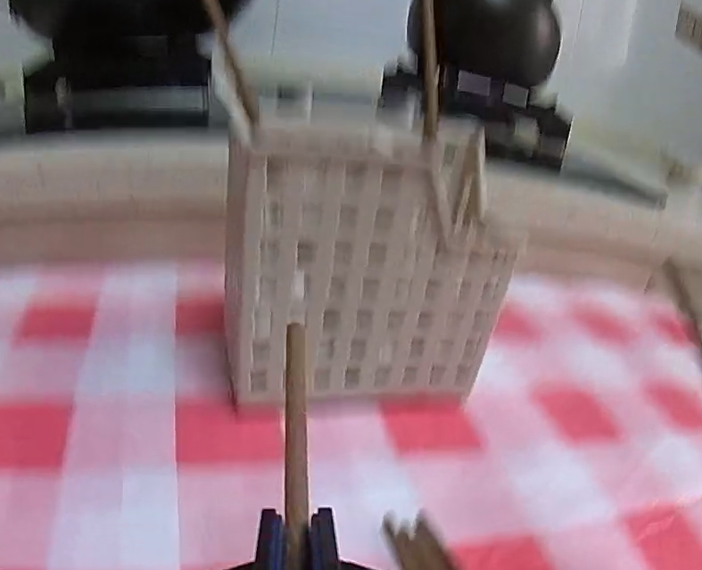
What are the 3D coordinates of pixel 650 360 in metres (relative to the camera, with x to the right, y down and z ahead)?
(0.262, 0.054, 0.428)

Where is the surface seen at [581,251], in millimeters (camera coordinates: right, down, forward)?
(230, -41, 520)

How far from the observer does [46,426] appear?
0.25 meters

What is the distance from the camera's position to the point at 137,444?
0.25m

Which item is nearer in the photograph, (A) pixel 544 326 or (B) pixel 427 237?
(B) pixel 427 237

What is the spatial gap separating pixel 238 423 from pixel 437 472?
0.349 ft

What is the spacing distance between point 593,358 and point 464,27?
439 mm

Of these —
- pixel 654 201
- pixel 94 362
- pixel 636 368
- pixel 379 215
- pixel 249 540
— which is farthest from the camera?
pixel 654 201

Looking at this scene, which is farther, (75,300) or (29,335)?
(75,300)

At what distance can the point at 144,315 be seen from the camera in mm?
357

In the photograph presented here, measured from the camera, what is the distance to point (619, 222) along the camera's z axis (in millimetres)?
501

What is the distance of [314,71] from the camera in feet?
3.05

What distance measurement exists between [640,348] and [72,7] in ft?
2.11

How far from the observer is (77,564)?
17.9cm

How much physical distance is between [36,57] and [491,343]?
0.87 metres

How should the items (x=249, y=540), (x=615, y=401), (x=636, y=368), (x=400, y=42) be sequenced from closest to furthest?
(x=249, y=540) < (x=615, y=401) < (x=636, y=368) < (x=400, y=42)

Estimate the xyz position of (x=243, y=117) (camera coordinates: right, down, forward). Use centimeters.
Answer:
(-5.0, -8.3, 25.8)

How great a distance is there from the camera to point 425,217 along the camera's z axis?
0.25 meters

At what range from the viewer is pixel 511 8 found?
61.1 cm

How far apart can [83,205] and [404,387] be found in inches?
10.42

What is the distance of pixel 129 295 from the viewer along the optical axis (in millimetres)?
378

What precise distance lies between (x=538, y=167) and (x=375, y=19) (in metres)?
0.52

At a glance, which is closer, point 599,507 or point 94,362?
point 599,507
